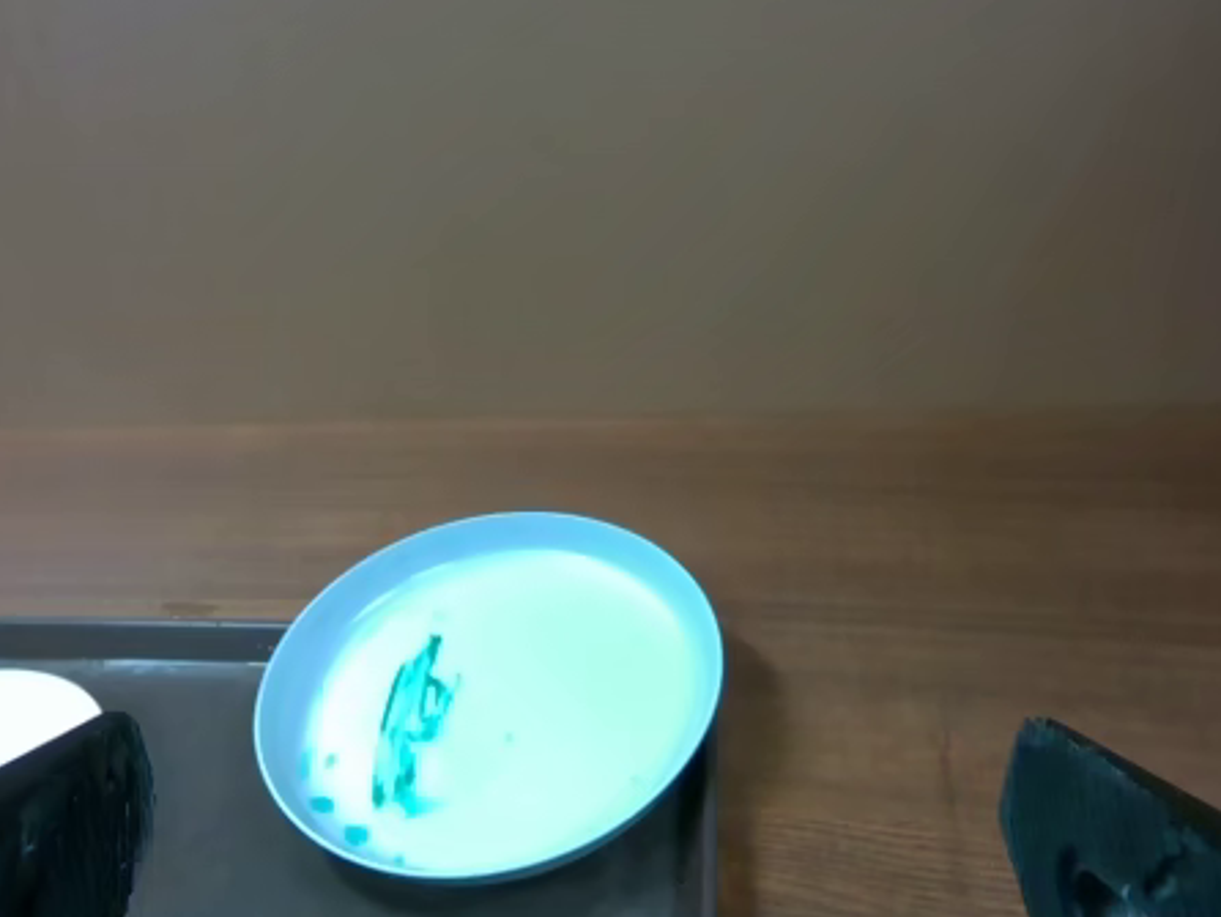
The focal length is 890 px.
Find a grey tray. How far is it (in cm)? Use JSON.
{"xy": [236, 871], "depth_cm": 30.6}
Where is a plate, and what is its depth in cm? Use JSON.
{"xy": [496, 669], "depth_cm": 36.8}
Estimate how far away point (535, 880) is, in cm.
29.1
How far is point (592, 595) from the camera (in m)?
0.395
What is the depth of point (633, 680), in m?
0.354
